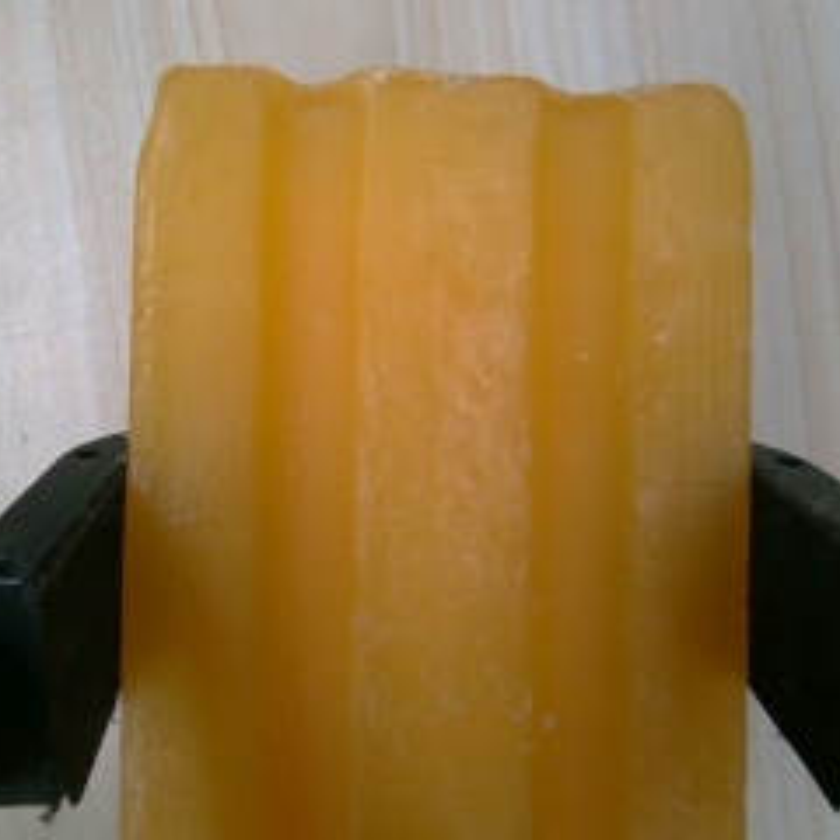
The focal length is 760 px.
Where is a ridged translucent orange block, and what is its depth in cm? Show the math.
Location: (435, 572)
Opposite edges: (131, 455), (747, 455)
Apparent size = 747 − 131 = 616 px
Actual size ≈ 6.4 cm
Depth = focal length × actual size ÷ apparent size = 760 × 6.4 ÷ 616 = 7.9 cm
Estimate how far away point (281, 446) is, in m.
0.079
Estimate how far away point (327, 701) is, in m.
0.077
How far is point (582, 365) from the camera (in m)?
0.078
